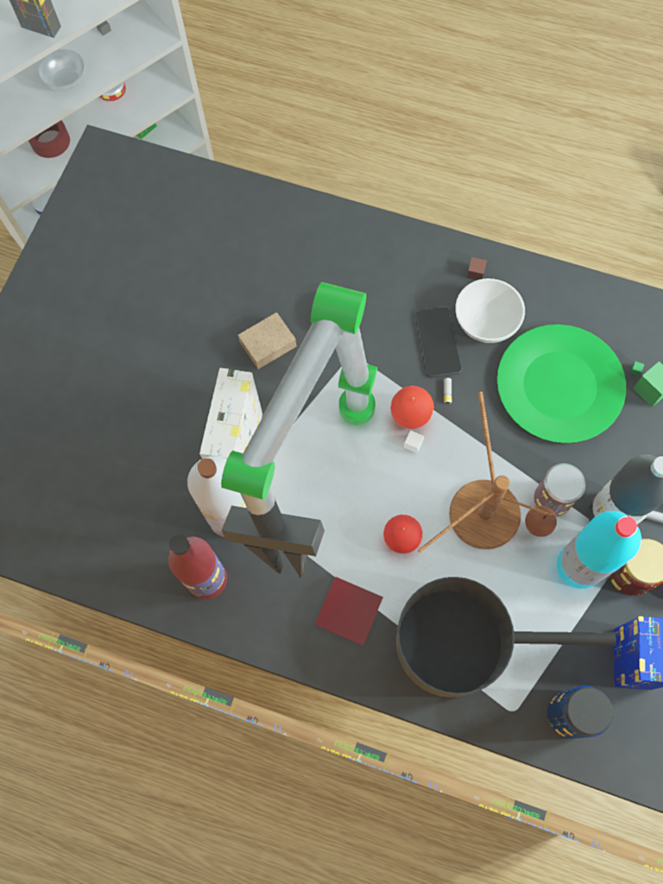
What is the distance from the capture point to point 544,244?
296.6 cm

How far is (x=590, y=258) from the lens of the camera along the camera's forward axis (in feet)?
9.667

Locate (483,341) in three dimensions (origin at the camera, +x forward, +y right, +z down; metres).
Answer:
(1.829, 0.302, -0.201)

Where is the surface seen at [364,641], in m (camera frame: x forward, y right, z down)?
(1.679, 0.061, 0.366)

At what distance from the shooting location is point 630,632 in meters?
1.573

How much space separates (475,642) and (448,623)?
0.059m

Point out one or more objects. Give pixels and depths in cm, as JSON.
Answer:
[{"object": "pot", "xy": [466, 637], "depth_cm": 167.6}, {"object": "bowl", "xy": [489, 310], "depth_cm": 189.2}]

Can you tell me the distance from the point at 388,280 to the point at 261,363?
1.072 ft

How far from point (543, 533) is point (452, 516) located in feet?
0.590

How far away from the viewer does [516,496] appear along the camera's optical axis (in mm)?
1765

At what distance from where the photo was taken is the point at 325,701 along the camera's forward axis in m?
2.515

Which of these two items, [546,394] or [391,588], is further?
[546,394]

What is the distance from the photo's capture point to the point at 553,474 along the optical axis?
166.4cm

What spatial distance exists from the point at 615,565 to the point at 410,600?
1.150 ft

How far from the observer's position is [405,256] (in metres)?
1.942

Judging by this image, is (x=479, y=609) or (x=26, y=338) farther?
(x=26, y=338)

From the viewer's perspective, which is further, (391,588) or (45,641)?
(391,588)

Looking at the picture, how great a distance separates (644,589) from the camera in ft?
5.339
